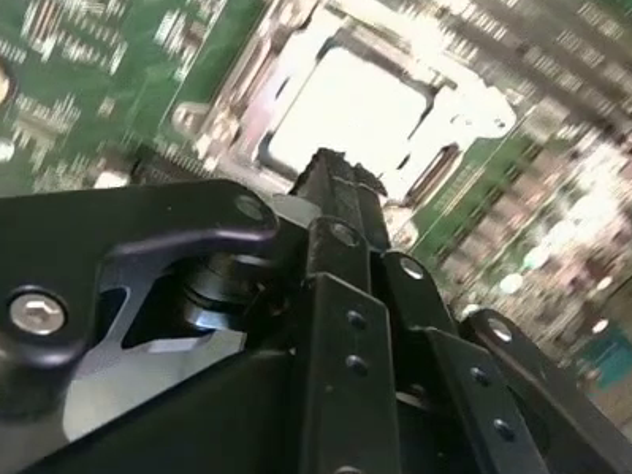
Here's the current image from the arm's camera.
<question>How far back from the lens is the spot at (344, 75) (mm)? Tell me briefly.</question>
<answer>It's 203 millimetres away.</answer>
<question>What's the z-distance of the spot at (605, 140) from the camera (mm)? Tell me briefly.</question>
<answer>The depth is 225 millimetres.</answer>
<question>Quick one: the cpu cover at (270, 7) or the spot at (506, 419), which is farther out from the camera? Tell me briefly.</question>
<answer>The cpu cover at (270, 7) is farther.</answer>
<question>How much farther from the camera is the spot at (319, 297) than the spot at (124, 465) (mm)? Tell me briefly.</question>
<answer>About 31 millimetres further away.</answer>
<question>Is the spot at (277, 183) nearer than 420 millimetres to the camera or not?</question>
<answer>Yes</answer>
